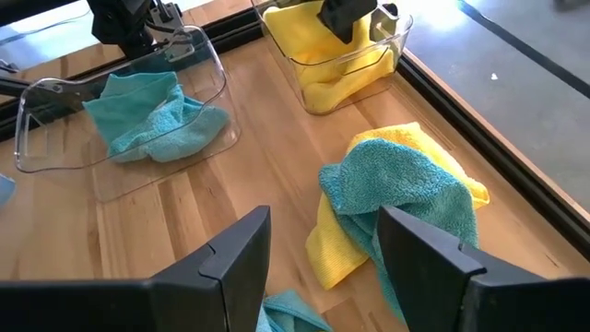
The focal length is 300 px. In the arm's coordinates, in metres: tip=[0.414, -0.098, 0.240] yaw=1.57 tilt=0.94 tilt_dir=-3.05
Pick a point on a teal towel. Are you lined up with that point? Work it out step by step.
Teal towel: pixel (396, 194)
Going straight down, the gripper lands at: (340, 310)
Error right in the picture ~ 0.061 m
Error up in the picture ~ 0.090 m
Picture right, in the arm's axes = (cos(yaw), sin(yaw)) = (cos(1.57), sin(1.57)) = (0.001, 1.000)
Picture up, in the arm's axes = (-sin(yaw), cos(yaw)) = (-1.000, 0.001)
Move = error right * picture right + error up * picture up = 0.061 * (0.001, 1.000) + 0.090 * (-1.000, 0.001) = (-0.090, 0.061) m
New position = tip + move = (0.414, -0.098) + (-0.090, 0.061) = (0.324, -0.037) m
Distance to move = sqrt((-0.090)**2 + 0.061**2) = 0.109 m
Lined up (within 0.02 m)? 0.109 >= 0.02, so no
